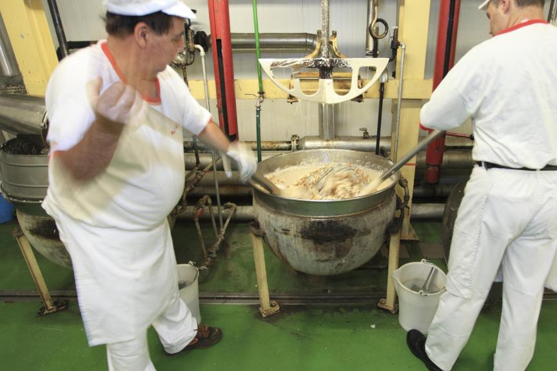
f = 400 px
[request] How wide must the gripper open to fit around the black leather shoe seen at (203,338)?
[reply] Around 0.12 metres
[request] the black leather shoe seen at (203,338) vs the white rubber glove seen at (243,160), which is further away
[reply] The black leather shoe
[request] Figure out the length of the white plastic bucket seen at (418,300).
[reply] Around 0.33 metres
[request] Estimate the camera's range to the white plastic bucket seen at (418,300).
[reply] Around 1.90 metres
